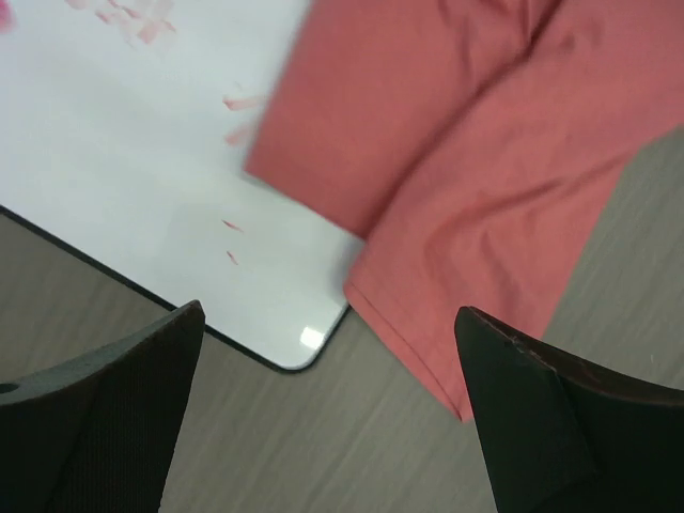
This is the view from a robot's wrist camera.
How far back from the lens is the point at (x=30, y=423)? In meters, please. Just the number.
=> 0.063
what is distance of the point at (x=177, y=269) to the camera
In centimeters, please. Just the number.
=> 32.1
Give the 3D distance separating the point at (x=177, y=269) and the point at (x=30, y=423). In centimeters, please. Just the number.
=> 27.0
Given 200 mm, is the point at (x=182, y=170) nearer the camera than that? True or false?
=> false
